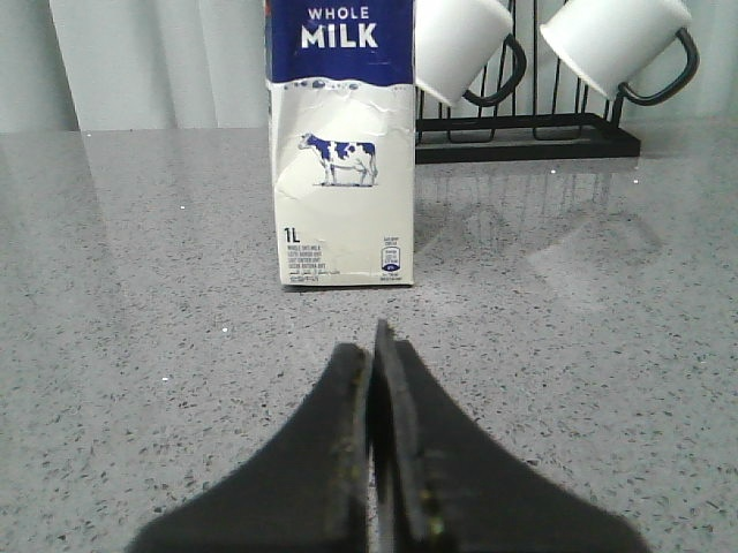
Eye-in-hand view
Could you estimate how far the spot at column 78, row 293 is from the camera in metres? I'd estimate 0.329 metres.
depth from camera for the spot at column 17, row 406
In metres, please. It's roughly 0.241 metres from the lens.
At what distance from the camera does the spot at column 386, row 237 appear in metres? That's 0.304 metres.
camera to the spot at column 582, row 373 distance pls
In metres, please. Somewhere near 0.247 metres.
Checking: how far is the spot at column 314, row 116 from my camera right now in metres? Looks like 0.281 metres.
